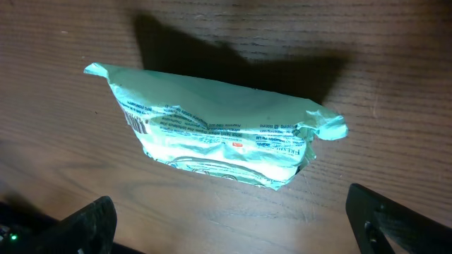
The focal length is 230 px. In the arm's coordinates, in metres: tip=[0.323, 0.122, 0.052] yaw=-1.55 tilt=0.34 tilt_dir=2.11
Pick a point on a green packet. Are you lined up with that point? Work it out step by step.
Green packet: at (219, 129)
Going straight down, the gripper lands at: (241, 160)
Offset right in the image ≈ -0.011 m
Offset up in the image ≈ 0.020 m
Image right, in the arm's axes = (cos(yaw), sin(yaw)) = (cos(-1.55), sin(-1.55)) = (0.021, -1.000)
Image up, in the arm's axes = (-sin(yaw), cos(yaw)) = (1.000, 0.021)
Move = offset right × image right + offset up × image up = -0.011 × (0.021, -1.000) + 0.020 × (1.000, 0.021) = (0.020, 0.011) m
New position = tip + move = (0.323, 0.122) + (0.020, 0.011) = (0.343, 0.133) m
Distance to move = √(0.020² + 0.011²) = 0.023 m
Lined up (within 0.02 m)? 0.023 ≥ 0.02, so no
